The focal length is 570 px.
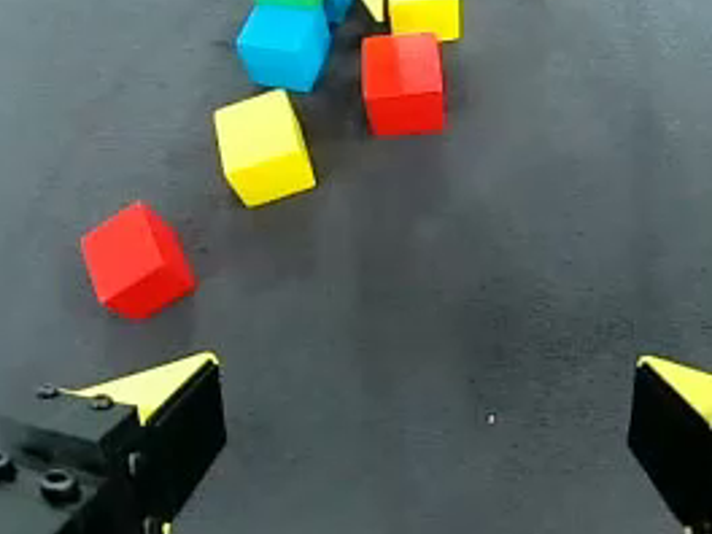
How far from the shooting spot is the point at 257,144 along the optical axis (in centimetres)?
20.8

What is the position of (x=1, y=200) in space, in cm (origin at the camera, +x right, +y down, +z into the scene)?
(-18.8, -2.5, 25.7)

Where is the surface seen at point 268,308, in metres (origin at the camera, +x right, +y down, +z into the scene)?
(-0.034, 0.017, 0.218)

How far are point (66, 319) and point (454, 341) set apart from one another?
0.166 m

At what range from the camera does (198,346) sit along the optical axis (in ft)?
0.714

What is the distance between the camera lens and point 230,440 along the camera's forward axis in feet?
0.669

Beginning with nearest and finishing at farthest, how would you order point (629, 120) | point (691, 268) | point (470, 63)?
point (691, 268) < point (629, 120) < point (470, 63)

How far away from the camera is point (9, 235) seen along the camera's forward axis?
24.9 centimetres

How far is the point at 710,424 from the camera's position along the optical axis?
71 mm

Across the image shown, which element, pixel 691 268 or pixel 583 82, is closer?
pixel 691 268

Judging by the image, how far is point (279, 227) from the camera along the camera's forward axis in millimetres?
228

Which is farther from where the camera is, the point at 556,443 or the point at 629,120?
the point at 629,120

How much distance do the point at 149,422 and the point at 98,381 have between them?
6.19 inches

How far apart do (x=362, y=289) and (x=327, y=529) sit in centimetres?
9.1

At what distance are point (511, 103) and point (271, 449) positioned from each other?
170 mm

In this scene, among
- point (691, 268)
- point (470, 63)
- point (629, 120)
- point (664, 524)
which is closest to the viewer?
point (664, 524)

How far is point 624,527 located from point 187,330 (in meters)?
0.179

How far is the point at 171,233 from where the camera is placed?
22.8 centimetres

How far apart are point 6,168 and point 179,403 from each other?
0.243m

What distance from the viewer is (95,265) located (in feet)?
0.669

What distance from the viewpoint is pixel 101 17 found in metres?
0.288

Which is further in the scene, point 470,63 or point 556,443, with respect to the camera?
point 470,63

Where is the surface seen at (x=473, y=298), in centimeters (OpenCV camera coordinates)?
(4.3, 1.2, 20.6)
